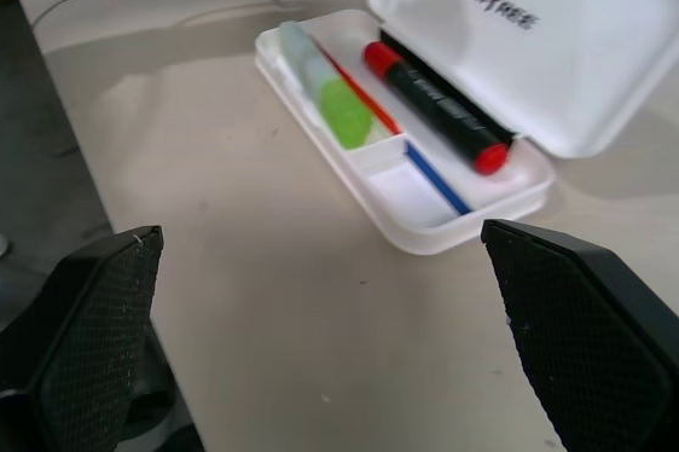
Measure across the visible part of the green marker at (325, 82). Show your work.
Real span ≈ 2.2 cm
Opposite edges: (308, 94), (338, 74)
Span in pixels = √((338 - 308)² + (94 - 74)²) = 36 px
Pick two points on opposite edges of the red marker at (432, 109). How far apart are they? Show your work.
Real span ≈ 1.7 cm
Opposite edges: (423, 119), (445, 95)
Span in pixels = √((445 - 423)² + (119 - 95)²) = 33 px
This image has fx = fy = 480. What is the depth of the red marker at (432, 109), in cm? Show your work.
Distance = focal length × real span / span in pixels = 480 × 1.7 / 33 = 24.7 cm
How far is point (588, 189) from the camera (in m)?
0.236
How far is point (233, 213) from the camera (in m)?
0.244
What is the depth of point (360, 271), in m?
0.215
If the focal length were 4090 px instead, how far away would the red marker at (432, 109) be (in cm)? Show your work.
Distance = focal length × real span / span in pixels = 4090 × 1.7 / 33 = 210.7 cm
